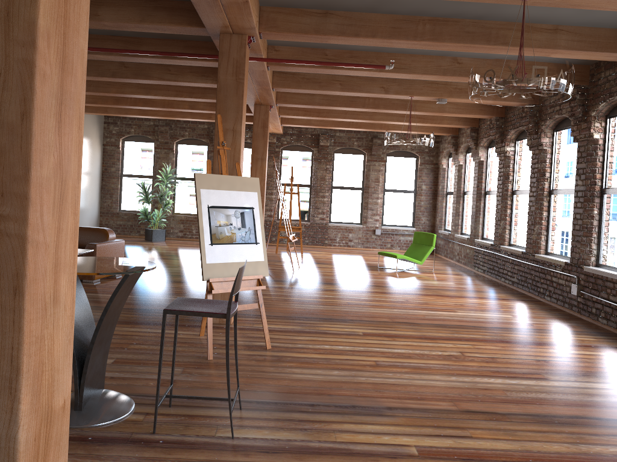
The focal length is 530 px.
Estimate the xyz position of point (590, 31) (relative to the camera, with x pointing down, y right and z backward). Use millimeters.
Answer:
(-1869, 3006, -5697)

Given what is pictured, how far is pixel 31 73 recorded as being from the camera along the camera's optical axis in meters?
1.25

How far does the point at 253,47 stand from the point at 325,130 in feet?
28.8

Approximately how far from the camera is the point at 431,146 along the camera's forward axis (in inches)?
334

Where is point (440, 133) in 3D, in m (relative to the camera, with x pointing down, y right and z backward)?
(-1.79, 3.23, -13.03)

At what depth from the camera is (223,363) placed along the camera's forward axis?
14.4ft

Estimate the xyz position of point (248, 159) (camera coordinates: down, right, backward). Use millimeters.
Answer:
(-1334, -1689, -15042)

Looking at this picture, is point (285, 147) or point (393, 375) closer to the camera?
point (393, 375)

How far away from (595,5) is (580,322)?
13.4 feet

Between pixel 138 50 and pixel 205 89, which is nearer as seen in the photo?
pixel 138 50

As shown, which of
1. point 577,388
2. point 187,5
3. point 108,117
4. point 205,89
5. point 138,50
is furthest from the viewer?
point 108,117

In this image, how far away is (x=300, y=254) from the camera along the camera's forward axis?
42.5ft

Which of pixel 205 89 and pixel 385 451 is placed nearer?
pixel 385 451

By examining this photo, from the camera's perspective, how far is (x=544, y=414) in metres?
3.68

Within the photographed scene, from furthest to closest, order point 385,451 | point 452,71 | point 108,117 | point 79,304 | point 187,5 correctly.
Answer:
point 108,117 > point 452,71 > point 187,5 > point 79,304 > point 385,451

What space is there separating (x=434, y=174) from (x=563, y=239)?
7063 mm

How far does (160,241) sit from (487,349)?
10.5 meters

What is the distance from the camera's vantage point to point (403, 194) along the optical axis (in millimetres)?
15126

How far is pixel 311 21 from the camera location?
222 inches

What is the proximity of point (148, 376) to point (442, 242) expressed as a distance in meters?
11.1

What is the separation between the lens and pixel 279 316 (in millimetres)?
6180

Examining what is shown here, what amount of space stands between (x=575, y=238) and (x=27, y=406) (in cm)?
750

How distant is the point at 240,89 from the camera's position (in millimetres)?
5634
